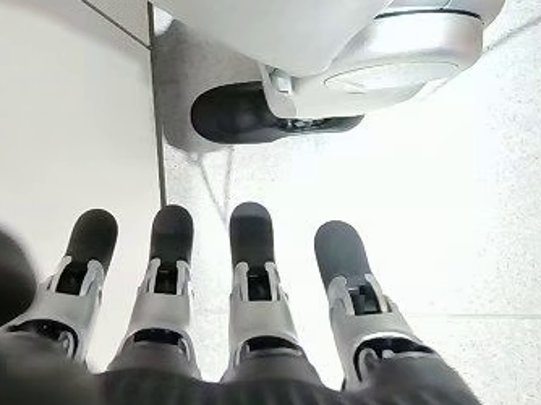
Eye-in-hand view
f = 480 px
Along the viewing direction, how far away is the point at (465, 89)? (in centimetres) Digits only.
54.1
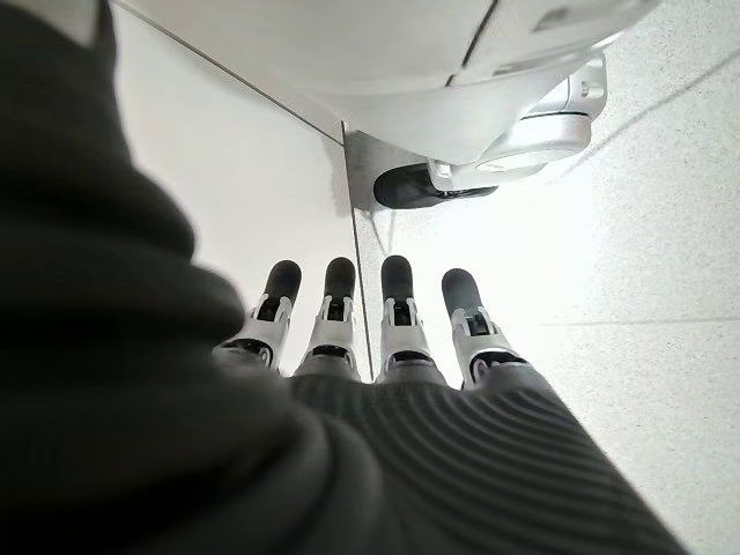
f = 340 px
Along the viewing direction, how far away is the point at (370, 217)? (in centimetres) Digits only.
56.0
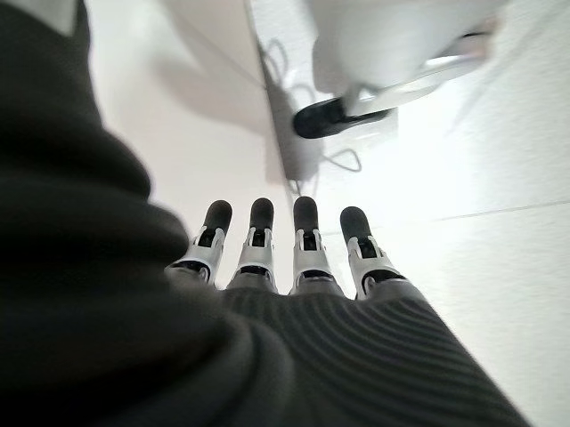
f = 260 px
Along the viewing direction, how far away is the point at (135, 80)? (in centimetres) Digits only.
20.0
